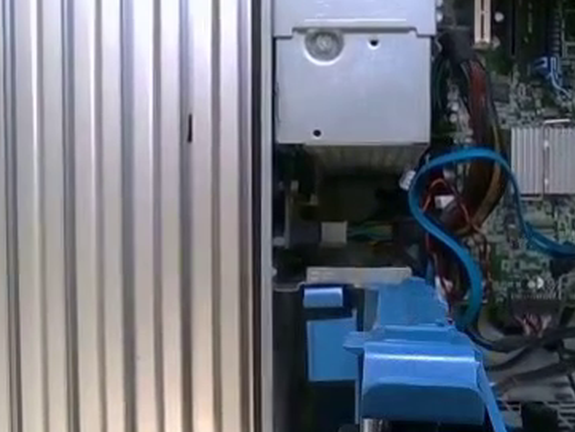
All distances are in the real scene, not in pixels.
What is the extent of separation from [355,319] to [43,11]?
0.309 m

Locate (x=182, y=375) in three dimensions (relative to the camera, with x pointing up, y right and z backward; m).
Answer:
(-0.105, -0.069, -0.417)

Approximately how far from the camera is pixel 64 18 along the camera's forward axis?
437mm

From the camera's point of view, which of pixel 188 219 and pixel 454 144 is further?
pixel 188 219

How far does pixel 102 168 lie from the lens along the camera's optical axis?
0.429 m

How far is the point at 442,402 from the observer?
0.102 meters

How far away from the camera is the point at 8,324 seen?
43.1 cm

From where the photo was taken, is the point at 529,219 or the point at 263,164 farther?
the point at 529,219

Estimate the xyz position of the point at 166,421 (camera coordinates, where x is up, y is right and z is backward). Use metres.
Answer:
(-0.136, -0.079, -0.417)

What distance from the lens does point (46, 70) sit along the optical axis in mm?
433

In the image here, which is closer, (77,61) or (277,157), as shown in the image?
(277,157)

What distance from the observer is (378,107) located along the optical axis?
9.97 inches

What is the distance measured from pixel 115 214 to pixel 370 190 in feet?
0.549

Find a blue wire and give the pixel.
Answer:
(446, 239)

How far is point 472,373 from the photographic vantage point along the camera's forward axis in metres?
0.103

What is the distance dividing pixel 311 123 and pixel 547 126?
0.652 feet

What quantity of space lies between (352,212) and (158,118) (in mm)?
143

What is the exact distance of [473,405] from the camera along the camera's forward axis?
0.102 m
